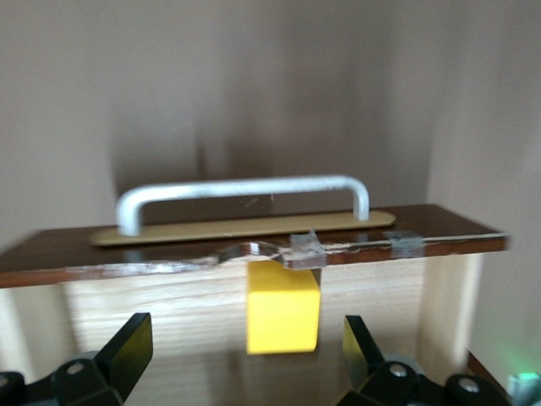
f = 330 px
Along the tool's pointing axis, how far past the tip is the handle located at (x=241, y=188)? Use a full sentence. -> The remaining forward travel before the fingers are even with the handle located at (x=241, y=188) is 2.8 centimetres.
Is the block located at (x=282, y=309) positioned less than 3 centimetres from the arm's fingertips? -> nope
